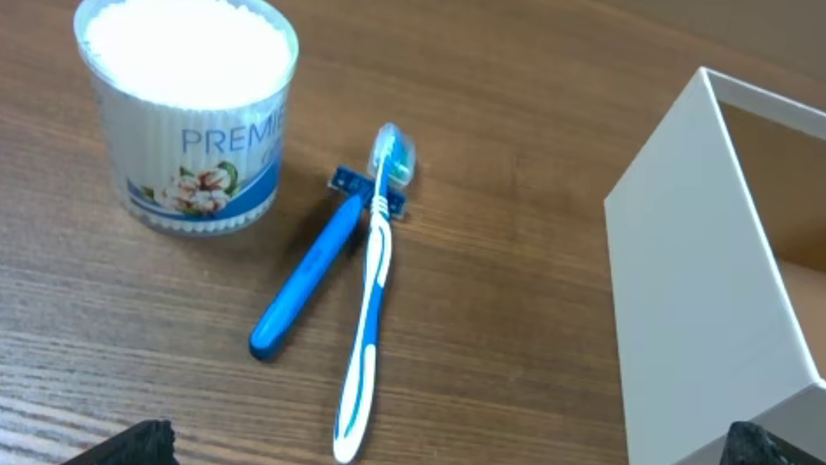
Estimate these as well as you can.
(1) Two claims: the round white-lidded jar at column 191, row 100 is to the left of the blue-and-white toothbrush at column 367, row 312, or the round white-lidded jar at column 191, row 100 is to the right of the blue-and-white toothbrush at column 367, row 312, from the camera's view. Which direction appears in the false claim: right or left?
Solution: Right
(2) To put the round white-lidded jar at column 191, row 100 at the image centre by sliding the object itself, should it move right or left?
Solution: Right
